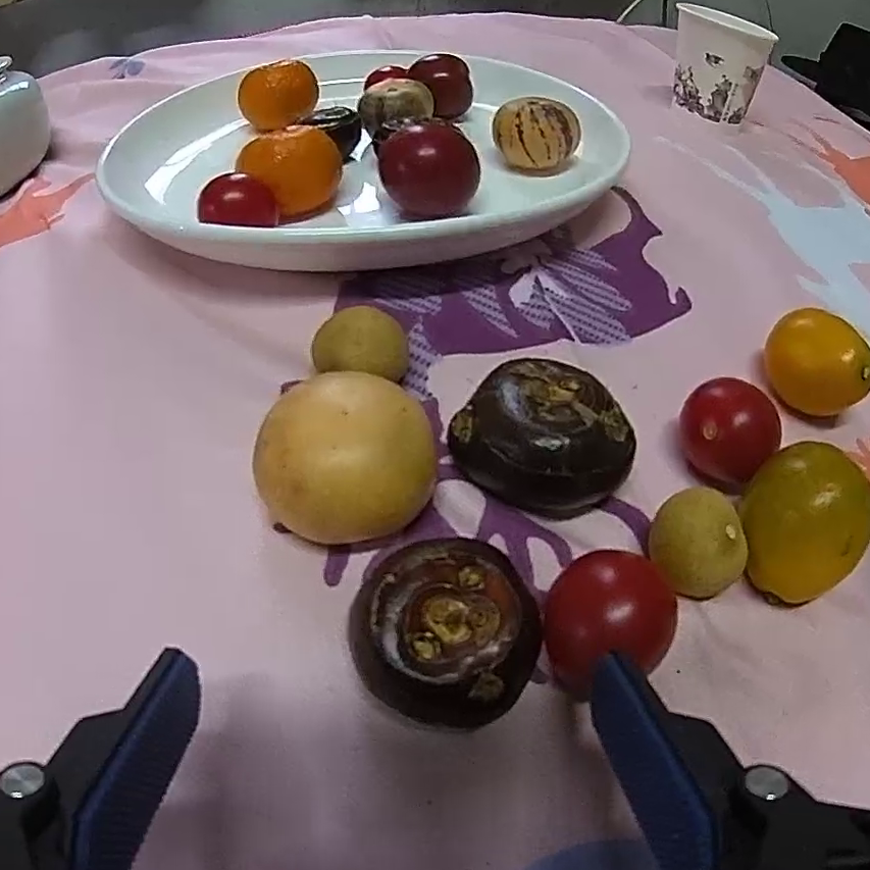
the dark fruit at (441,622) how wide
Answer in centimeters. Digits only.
4.0
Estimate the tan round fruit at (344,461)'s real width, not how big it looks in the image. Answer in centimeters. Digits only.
4.5
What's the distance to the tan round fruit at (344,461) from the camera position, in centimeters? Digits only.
14.4
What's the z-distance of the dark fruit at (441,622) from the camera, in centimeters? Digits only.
12.7
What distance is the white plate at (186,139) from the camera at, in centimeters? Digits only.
29.5
